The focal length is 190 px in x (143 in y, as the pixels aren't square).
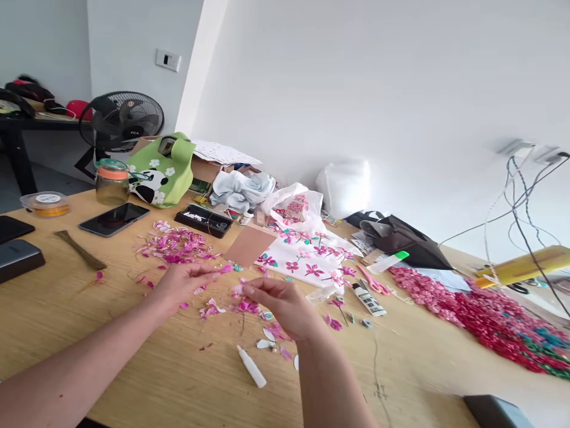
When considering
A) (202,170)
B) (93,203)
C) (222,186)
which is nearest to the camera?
(93,203)

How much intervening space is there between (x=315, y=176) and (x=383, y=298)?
2.928 feet

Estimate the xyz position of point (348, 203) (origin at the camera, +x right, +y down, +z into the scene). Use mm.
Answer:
(336, -79, 1201)

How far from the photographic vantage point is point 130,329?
18.5 centimetres

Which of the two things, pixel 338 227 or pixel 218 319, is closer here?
pixel 218 319

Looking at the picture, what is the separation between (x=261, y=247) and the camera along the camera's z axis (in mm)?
443

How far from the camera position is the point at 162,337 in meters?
0.253

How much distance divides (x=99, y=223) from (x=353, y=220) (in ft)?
3.994

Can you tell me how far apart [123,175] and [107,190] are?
3.06 inches

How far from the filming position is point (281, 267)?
52.5 centimetres

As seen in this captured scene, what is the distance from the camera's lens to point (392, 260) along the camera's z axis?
769 mm

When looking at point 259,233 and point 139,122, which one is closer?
point 259,233

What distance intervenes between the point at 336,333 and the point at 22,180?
1.565 metres

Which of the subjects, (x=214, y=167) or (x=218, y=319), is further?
(x=214, y=167)

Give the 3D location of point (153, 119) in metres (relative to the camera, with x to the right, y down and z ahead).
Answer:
(-0.648, -0.634, 0.815)

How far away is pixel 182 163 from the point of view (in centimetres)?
46.7

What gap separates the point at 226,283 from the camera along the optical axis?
39.6cm

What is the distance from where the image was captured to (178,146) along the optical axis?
1.469 feet

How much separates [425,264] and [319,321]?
85.6 centimetres

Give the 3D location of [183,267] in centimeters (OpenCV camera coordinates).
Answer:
(-16.1, 11.5, 27.5)

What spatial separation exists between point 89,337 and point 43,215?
0.399m

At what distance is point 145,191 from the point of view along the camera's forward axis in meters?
0.480

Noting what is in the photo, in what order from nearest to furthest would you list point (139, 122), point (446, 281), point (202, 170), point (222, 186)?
1. point (202, 170)
2. point (222, 186)
3. point (139, 122)
4. point (446, 281)
